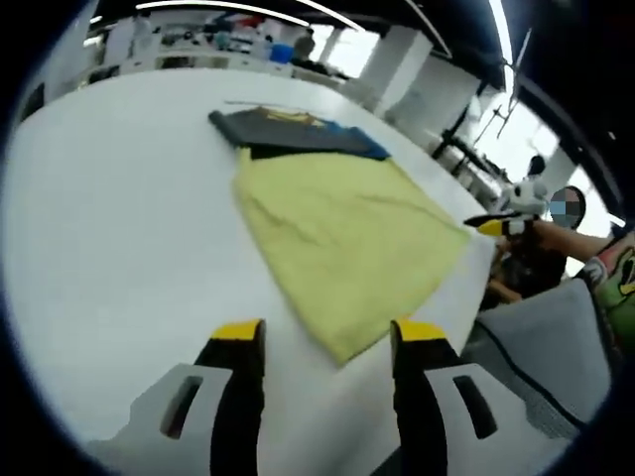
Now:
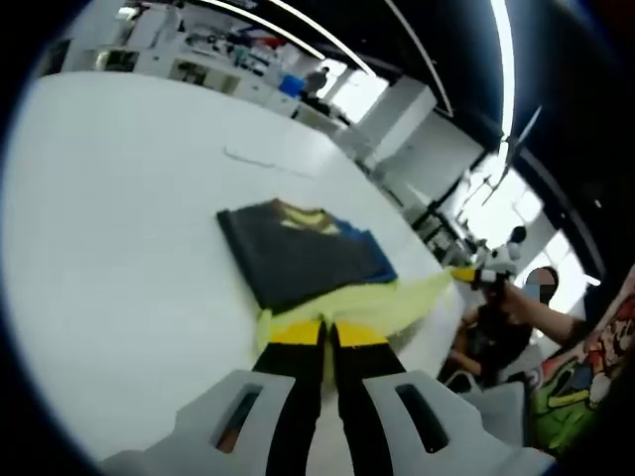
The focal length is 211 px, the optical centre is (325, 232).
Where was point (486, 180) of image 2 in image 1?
[497, 112]
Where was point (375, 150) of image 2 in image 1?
[381, 100]
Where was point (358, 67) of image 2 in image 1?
[345, 26]
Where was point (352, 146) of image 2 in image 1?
[357, 98]
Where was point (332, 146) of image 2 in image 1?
[334, 93]
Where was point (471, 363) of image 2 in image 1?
[512, 293]
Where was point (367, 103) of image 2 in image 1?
[363, 58]
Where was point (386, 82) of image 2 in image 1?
[377, 35]
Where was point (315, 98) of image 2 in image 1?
[308, 61]
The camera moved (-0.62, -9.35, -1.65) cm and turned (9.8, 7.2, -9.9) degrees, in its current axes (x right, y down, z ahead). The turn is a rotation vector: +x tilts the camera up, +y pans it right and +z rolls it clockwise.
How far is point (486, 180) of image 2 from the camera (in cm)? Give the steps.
In image 1: (497, 112)
Lens distortion: too large to triangulate
Depth by eye: about 155.9 cm
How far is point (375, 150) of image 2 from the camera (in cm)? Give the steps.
In image 1: (381, 100)
Lens distortion: too large to triangulate
Depth by eye: about 393.9 cm
